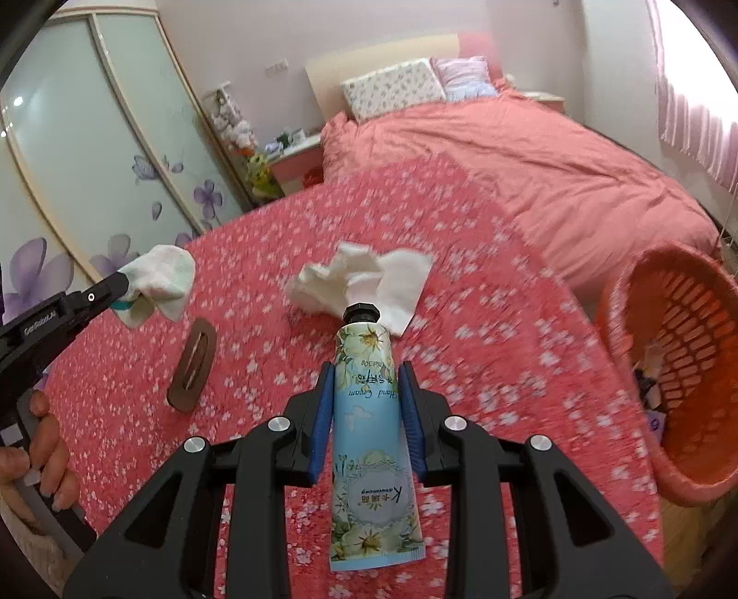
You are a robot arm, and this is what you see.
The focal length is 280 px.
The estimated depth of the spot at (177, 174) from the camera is 130 centimeters.
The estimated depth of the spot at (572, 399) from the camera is 14 centimeters.
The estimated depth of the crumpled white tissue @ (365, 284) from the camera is 21 centimeters.
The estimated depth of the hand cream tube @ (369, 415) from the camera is 9 centimeters.
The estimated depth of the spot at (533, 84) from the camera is 164 centimeters.
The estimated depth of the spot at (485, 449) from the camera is 6 centimeters.
